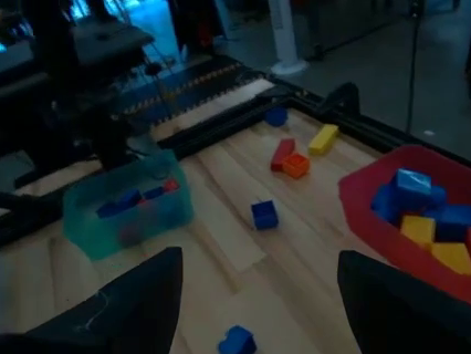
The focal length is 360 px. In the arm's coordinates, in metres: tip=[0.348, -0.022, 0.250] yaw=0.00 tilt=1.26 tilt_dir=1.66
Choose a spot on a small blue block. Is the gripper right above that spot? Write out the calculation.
Small blue block: at (265, 219)
Where the gripper would land: below the picture
Offset right in the picture ≈ -0.029 m
Offset up in the picture ≈ 0.286 m
Picture right, in the arm's axes = (cos(yaw), sin(yaw)) = (cos(0.00), sin(0.00)) = (1.000, 0.000)
Picture up, in the arm's axes = (-sin(yaw), cos(yaw)) = (0.000, 1.000)
Move = offset right × picture right + offset up × picture up = -0.029 × (1.000, 0.000) + 0.286 × (0.000, 1.000) = (-0.029, 0.286) m
Target = tip + move = (0.348, -0.022) + (-0.029, 0.286) = (0.319, 0.264) m
Length of the move = √((-0.029)² + 0.286²) = 0.287 m
Lined up (within 0.02 m)? 0.287 ≥ 0.02, so no
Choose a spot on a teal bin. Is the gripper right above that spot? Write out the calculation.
Teal bin: at (101, 233)
Where the gripper would land: below the picture
Offset right in the picture ≈ -0.258 m
Offset up in the picture ≈ 0.288 m
Picture right, in the arm's axes = (cos(yaw), sin(yaw)) = (cos(0.00), sin(0.00)) = (1.000, 0.000)
Picture up, in the arm's axes = (-sin(yaw), cos(yaw)) = (0.000, 1.000)
Move = offset right × picture right + offset up × picture up = -0.258 × (1.000, 0.000) + 0.288 × (0.000, 1.000) = (-0.258, 0.288) m
Target = tip + move = (0.348, -0.022) + (-0.258, 0.288) = (0.090, 0.266) m
Length of the move = √((-0.258)² + 0.288²) = 0.387 m
Lined up (within 0.02 m)? 0.387 ≥ 0.02, so no
